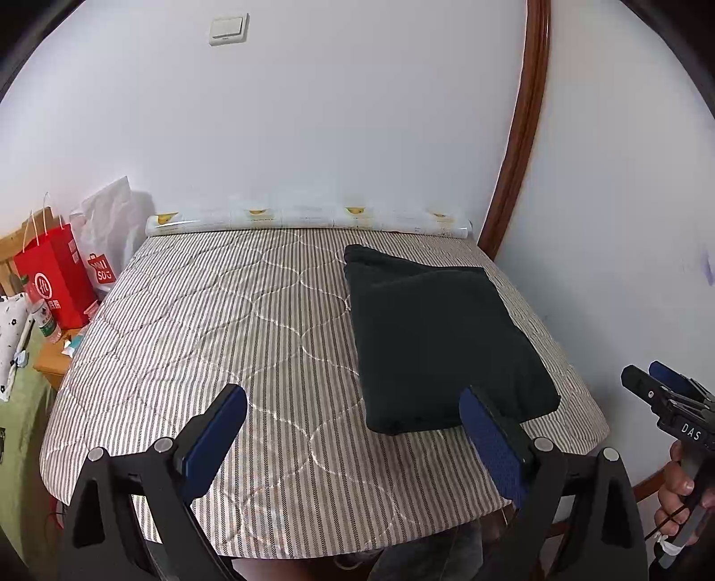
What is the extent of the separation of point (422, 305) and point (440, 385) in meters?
0.11

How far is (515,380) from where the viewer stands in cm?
27.2

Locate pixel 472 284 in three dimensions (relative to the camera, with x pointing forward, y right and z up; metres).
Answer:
(0.381, 0.175, 0.037)

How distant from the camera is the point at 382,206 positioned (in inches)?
28.14

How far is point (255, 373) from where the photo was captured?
0.32m

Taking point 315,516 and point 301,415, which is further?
point 301,415

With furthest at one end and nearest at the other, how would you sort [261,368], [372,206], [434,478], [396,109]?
[372,206] → [396,109] → [261,368] → [434,478]

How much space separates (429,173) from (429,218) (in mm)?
130

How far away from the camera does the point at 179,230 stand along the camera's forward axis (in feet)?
1.78

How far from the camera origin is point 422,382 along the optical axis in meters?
0.25

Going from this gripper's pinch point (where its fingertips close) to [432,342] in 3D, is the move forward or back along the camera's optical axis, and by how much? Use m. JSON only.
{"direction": "forward", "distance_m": 0.157}

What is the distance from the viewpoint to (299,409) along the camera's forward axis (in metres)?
0.29

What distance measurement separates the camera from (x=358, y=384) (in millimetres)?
335

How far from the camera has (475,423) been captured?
3.64 inches

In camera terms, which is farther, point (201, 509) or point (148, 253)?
point (148, 253)

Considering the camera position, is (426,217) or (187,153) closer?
(187,153)

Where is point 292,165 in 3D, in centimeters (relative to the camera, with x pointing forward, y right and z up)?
(59.9, -15.6, 35.5)

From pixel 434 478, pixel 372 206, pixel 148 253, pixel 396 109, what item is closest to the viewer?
pixel 434 478

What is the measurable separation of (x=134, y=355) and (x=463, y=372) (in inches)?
17.04

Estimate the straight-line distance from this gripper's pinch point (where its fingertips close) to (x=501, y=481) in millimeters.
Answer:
83

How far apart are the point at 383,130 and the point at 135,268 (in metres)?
0.66

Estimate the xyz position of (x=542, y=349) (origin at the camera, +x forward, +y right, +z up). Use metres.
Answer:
(0.414, 0.344, -0.076)

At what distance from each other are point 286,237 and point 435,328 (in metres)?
0.43

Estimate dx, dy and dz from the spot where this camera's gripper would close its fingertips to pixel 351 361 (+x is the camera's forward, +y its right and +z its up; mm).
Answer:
(229, -6, -36)

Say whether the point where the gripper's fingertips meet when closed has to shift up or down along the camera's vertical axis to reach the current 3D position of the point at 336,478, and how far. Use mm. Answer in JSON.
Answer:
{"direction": "down", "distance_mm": 138}

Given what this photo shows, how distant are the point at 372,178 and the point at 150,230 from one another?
58.9 centimetres

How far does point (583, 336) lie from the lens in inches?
19.29
